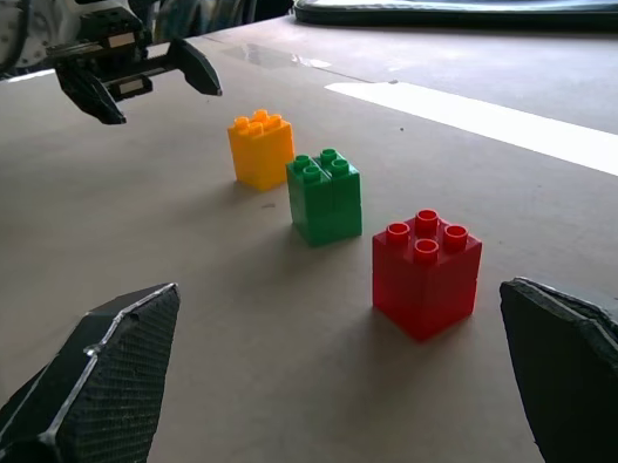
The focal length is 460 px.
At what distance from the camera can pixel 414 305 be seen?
179 mm

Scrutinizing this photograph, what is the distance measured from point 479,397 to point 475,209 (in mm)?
129

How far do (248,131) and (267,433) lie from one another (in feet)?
0.63

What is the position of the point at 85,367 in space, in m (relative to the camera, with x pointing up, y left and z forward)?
(-0.019, 0.032, 0.064)

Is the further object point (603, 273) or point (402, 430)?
point (603, 273)

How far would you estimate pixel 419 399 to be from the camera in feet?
0.53

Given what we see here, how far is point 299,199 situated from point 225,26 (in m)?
0.83

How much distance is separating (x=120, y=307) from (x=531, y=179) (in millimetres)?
265

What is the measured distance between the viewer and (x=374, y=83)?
0.46 meters

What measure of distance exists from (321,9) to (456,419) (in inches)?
29.68

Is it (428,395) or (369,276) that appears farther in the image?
(369,276)

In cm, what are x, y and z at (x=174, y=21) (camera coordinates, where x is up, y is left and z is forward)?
(46.8, 30.1, 103.3)

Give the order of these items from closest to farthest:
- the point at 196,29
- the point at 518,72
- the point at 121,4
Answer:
1. the point at 121,4
2. the point at 518,72
3. the point at 196,29

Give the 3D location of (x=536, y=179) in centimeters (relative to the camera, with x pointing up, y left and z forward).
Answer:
(3.1, -13.7, 28.0)

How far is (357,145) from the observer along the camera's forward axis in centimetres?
34.7

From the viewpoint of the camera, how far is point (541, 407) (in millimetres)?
82

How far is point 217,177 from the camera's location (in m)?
0.33

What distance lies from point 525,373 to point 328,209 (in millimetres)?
159

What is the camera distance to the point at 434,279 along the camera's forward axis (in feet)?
0.56

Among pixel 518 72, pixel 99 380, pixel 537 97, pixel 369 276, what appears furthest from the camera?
pixel 518 72

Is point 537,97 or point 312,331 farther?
point 537,97

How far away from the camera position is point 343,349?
185mm

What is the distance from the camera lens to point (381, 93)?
17.37 inches
